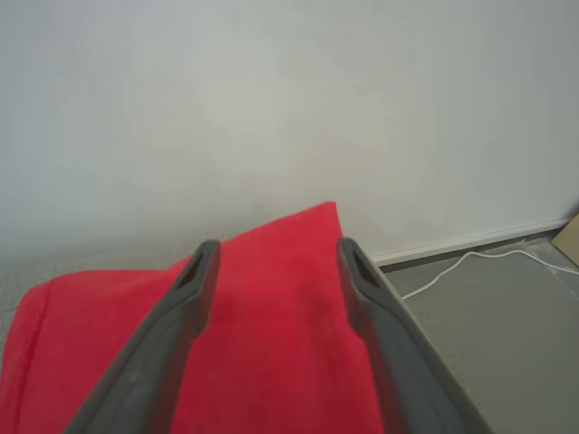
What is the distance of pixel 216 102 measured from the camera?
1.019 ft

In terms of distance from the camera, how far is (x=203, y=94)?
302mm

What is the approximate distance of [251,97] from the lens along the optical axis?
316 mm

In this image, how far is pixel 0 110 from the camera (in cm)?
25.9

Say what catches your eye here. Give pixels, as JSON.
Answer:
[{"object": "white cable", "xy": [494, 255]}, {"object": "garment", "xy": [275, 337]}, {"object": "floor", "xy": [516, 337]}]

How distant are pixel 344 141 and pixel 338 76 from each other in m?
0.081

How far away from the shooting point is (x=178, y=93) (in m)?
0.295

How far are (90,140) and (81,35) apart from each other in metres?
0.095

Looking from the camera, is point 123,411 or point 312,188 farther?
point 312,188

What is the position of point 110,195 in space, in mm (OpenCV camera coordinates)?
(-208, -25, 344)

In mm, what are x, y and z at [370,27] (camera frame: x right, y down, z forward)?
(77, -180, 292)

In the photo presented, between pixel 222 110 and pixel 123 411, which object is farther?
pixel 222 110

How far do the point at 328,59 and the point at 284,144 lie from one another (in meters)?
0.099

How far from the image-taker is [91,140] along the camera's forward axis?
300mm

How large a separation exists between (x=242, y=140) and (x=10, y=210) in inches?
10.65

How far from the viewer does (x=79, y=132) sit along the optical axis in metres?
0.291

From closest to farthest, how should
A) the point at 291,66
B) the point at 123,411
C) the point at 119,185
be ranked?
1. the point at 123,411
2. the point at 291,66
3. the point at 119,185

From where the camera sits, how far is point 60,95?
0.267 metres
